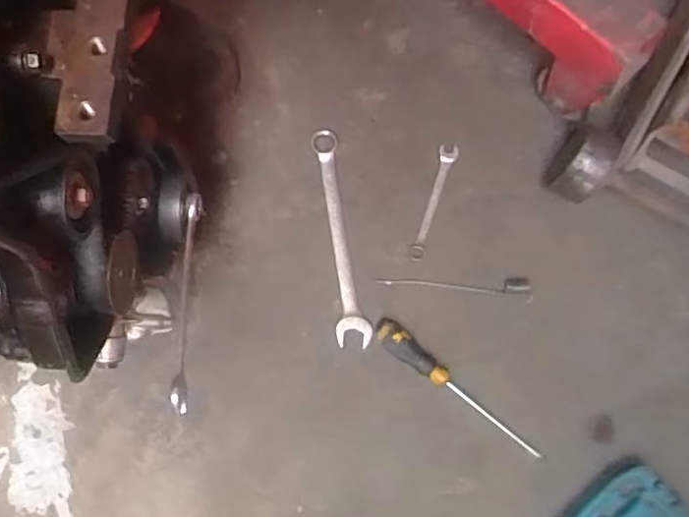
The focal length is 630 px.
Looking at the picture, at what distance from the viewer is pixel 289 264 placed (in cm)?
81.2

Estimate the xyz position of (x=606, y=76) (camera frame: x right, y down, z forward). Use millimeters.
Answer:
(287, -200, 713)

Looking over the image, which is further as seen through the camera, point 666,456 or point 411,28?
point 411,28

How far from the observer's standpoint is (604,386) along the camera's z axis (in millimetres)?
811

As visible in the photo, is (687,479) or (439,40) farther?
(439,40)

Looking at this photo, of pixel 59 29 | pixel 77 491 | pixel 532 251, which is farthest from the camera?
pixel 532 251

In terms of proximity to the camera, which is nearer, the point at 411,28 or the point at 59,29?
the point at 59,29

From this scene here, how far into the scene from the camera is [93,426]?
766mm

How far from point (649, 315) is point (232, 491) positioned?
569 mm

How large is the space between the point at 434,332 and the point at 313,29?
45.0 centimetres

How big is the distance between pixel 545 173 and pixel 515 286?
159 millimetres

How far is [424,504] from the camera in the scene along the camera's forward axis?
763 mm

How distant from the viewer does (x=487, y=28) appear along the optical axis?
2.920 ft

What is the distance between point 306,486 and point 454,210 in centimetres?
39.5

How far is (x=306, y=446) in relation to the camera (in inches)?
30.53

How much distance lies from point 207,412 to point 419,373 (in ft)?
0.875

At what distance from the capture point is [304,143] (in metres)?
0.849

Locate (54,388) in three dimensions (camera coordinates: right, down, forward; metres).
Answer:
(-0.361, 0.162, 0.770)

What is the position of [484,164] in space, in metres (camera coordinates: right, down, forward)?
(0.186, -0.125, 0.859)

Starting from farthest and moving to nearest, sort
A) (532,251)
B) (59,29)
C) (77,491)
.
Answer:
(532,251) → (77,491) → (59,29)

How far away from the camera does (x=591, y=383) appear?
813mm

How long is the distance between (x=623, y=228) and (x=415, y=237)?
0.259 metres

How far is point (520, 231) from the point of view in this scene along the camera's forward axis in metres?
0.826
